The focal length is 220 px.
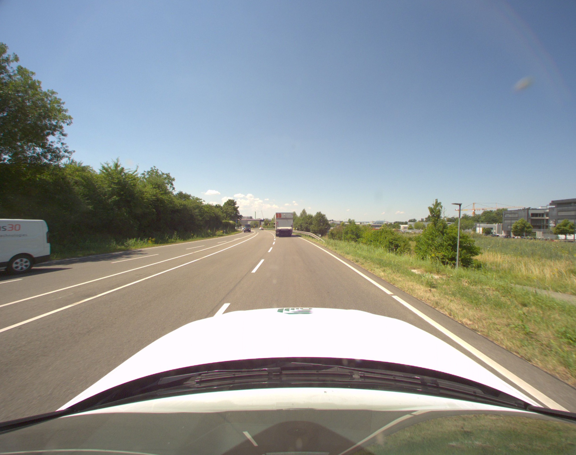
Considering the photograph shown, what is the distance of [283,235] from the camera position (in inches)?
1229

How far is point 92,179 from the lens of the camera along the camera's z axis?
56.6ft

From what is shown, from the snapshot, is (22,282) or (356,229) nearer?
(22,282)

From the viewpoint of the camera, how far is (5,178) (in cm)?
1289

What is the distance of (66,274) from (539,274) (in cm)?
2363

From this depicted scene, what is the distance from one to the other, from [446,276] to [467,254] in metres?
14.2

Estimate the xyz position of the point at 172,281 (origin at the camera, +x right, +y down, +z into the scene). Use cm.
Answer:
(-344, 157, 618)

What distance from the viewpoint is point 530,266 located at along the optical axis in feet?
48.6

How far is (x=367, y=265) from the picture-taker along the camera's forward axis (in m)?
8.16

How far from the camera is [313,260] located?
9.92 meters

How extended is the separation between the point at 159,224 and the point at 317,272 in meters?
27.9

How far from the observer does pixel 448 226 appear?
19.0m

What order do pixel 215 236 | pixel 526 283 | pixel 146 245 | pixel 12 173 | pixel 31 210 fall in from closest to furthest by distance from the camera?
pixel 526 283 → pixel 12 173 → pixel 31 210 → pixel 146 245 → pixel 215 236

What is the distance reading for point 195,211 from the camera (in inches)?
1321

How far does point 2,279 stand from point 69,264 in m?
3.34

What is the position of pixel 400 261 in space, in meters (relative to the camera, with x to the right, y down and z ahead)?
(4.52, 1.45, 9.02)

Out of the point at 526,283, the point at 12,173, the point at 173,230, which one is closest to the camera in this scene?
the point at 526,283

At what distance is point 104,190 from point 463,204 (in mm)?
29429

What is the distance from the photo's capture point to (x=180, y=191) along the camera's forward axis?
38.3 meters

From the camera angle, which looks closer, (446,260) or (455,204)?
(455,204)

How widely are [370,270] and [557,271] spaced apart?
49.0 ft

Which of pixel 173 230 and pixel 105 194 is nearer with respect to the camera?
pixel 105 194

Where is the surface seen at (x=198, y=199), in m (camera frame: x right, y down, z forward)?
(-16.96, -4.81, 39.01)
